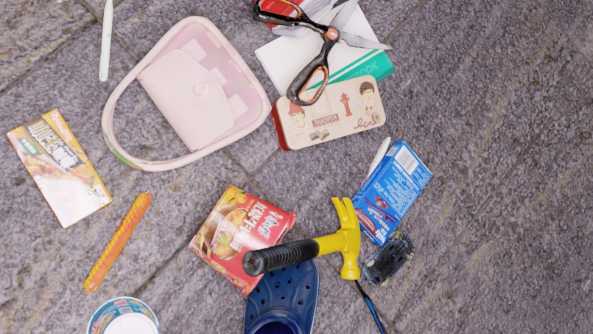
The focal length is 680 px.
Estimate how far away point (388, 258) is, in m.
1.08
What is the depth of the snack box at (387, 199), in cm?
111.1
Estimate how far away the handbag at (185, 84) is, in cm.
99.9
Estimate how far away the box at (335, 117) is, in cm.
107.6
